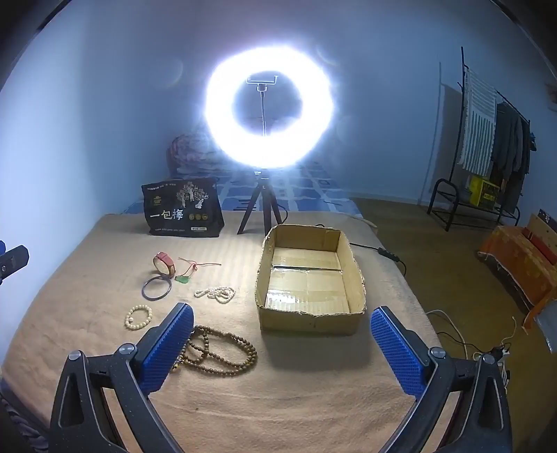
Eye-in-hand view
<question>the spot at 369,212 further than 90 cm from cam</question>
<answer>yep</answer>
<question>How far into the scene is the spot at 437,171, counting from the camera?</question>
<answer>~167.1 cm</answer>
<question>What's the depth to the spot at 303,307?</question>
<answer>~36.8 cm</answer>
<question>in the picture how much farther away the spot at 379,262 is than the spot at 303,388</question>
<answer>~25.5 cm</answer>
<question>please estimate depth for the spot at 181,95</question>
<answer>~110.9 cm</answer>
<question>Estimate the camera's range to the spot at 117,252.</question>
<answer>~48.3 cm</answer>
